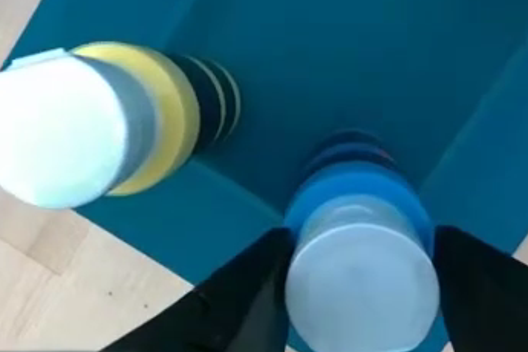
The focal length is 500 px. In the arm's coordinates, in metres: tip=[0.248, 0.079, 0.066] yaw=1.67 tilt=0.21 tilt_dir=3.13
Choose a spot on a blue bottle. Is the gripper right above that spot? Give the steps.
Blue bottle: at (354, 257)
Where the gripper would land: (359, 242)
Offset right in the picture: about -0.004 m
Offset up in the picture: about 0.004 m
Picture right, in the arm's axes = (cos(yaw), sin(yaw)) = (cos(1.67), sin(1.67)) = (-0.099, 0.995)
Picture up, in the arm's axes = (-sin(yaw), cos(yaw)) = (-0.995, -0.099)
Move = offset right * picture right + offset up * picture up = -0.004 * (-0.099, 0.995) + 0.004 * (-0.995, -0.099) = (-0.004, -0.004) m
New position = tip + move = (0.248, 0.079) + (-0.004, -0.004) = (0.244, 0.075) m
Length of the move = sqrt((-0.004)^2 + (-0.004)^2) = 0.006 m
Lined up (within 0.02 m)? 0.006 < 0.02, so yes
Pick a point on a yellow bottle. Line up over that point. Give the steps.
Yellow bottle: at (110, 120)
Where the gripper would land: (359, 242)
Offset right in the picture: about -0.044 m
Offset up in the picture: about 0.029 m
Picture right, in the arm's axes = (cos(yaw), sin(yaw)) = (cos(1.67), sin(1.67)) = (-0.099, 0.995)
Picture up, in the arm's axes = (-sin(yaw), cos(yaw)) = (-0.995, -0.099)
Move = offset right * picture right + offset up * picture up = -0.044 * (-0.099, 0.995) + 0.029 * (-0.995, -0.099) = (-0.024, -0.047) m
New position = tip + move = (0.248, 0.079) + (-0.024, -0.047) = (0.224, 0.032) m
Length of the move = sqrt((-0.024)^2 + (-0.047)^2) = 0.053 m
Lined up before moving (within 0.02 m)? 0.053 >= 0.02, so no
